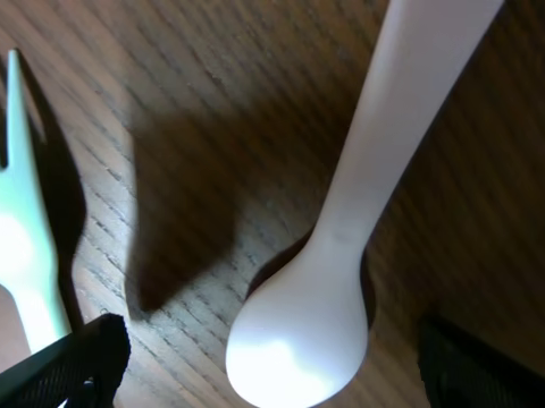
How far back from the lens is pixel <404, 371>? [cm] 10.2cm
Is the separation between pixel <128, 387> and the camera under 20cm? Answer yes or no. Yes
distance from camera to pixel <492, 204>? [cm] 8.1cm
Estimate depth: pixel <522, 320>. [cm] 9.2cm
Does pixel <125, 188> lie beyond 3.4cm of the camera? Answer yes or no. Yes
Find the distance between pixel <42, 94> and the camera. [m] 0.078m
